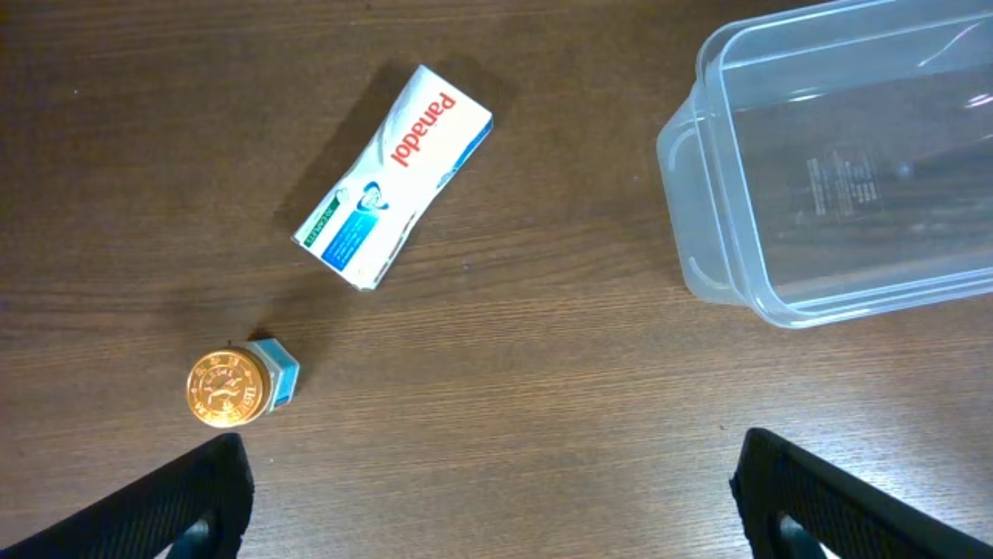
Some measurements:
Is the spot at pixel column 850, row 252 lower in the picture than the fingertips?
no
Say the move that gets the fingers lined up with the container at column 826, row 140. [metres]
right by 0.204 metres; up by 0.014 metres
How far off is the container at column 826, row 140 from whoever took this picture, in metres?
approx. 0.311 metres
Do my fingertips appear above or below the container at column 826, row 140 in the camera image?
below
